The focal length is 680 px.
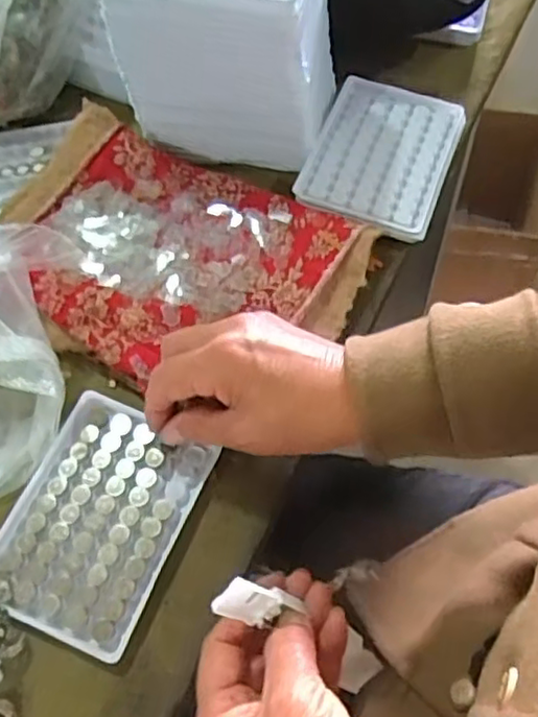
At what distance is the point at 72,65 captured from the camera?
55.1 centimetres

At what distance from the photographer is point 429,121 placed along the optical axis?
50.9 centimetres

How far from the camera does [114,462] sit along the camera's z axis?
0.40 m

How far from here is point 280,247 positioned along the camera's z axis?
0.46m

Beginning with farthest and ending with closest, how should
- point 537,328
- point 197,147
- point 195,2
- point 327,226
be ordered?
point 197,147
point 327,226
point 195,2
point 537,328

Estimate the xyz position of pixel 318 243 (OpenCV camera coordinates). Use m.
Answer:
(0.033, -0.076, 0.452)

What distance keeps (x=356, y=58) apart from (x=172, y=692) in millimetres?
505

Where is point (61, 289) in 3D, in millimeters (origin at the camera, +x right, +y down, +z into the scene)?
(-132, -44, 447)

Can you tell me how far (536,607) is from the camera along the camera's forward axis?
25.3 centimetres

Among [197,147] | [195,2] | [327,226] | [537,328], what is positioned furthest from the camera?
[197,147]

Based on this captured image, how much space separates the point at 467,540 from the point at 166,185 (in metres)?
0.34

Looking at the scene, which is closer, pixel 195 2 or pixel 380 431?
pixel 380 431

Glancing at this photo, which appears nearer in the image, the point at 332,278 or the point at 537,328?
the point at 537,328

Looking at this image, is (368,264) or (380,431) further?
(368,264)

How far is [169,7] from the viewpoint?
1.341 feet

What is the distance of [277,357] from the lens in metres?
0.34

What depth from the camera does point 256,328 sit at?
14.14 inches

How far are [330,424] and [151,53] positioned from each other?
0.884ft

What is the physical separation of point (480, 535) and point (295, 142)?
318 mm

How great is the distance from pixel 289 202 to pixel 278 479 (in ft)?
0.62

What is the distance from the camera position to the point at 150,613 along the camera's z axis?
1.198 ft

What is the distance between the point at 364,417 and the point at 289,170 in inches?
9.52

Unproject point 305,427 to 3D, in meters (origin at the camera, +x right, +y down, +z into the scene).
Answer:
(0.019, 0.035, 0.345)
